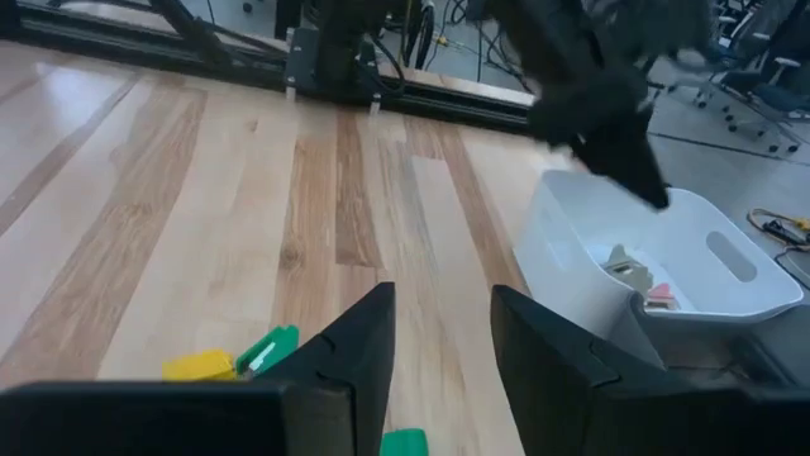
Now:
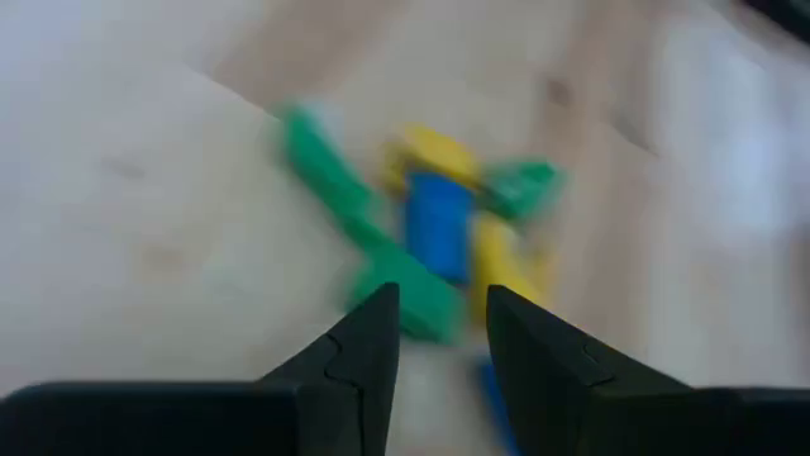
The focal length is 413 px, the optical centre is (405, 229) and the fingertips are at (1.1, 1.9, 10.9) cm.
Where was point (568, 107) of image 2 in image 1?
[296, 266]
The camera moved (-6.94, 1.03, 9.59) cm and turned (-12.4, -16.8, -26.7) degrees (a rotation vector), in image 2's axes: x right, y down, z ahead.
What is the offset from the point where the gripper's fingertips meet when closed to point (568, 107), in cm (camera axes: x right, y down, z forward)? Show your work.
Match in image 1: (296, 266)
Lens distortion: small
Corrected for the turn = (296, 266) rotated by (12.4, 16.8, 26.7) degrees = (431, 155)
Disparity in x = 431 - 568 = -137 px
Pixels from centre = 431 - 405 = 26 px
Depth = (focal length * move right - pixels from centre * move ahead) / disparity = (413 * (-6.94) - 26 * 9.59) / (-137) = (-2866.22 - 249.34) / (-137) = -3115.56 / (-137) = 22.7 cm
Right of the camera = (x - centre x) * depth / focal length = (568 - 405) * 22.7 / 413 = 9.0 cm
Down from the camera = (y - centre y) * depth / focal length = (107 - 229) * 22.7 / 413 = -6.7 cm
Offset = (right, down, depth) - fingertips = (9.0, -6.7, 22.7) - (1.1, 1.9, 10.9) = (7.9, -8.6, 11.8) cm
Between the fingers? no
